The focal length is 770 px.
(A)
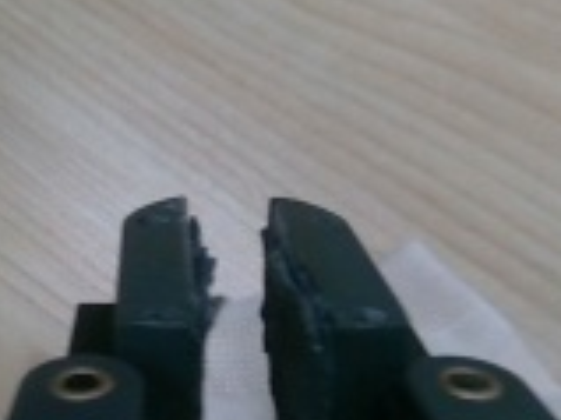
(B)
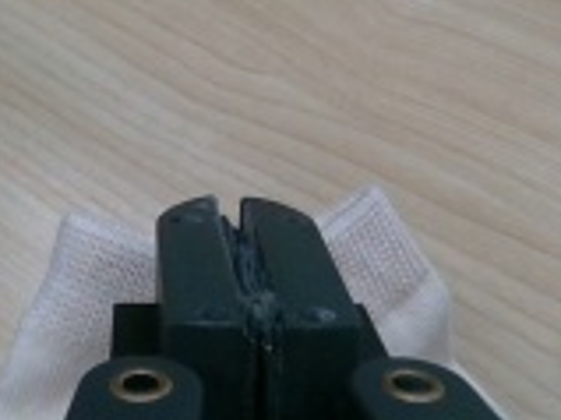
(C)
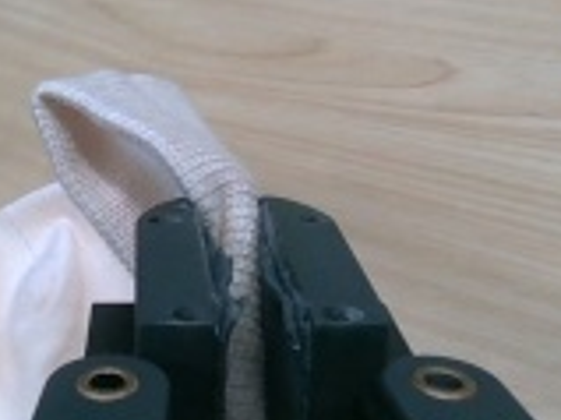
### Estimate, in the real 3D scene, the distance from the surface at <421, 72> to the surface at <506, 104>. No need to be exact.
27 mm

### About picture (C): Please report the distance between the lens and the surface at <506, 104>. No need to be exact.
221 mm

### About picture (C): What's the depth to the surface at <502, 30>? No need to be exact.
240 mm

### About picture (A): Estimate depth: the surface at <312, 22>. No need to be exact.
195 mm

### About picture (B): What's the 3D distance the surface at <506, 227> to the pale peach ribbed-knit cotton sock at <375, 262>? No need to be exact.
43 mm

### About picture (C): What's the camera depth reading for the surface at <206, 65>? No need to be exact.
253 mm

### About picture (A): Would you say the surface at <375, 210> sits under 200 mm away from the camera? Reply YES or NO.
YES

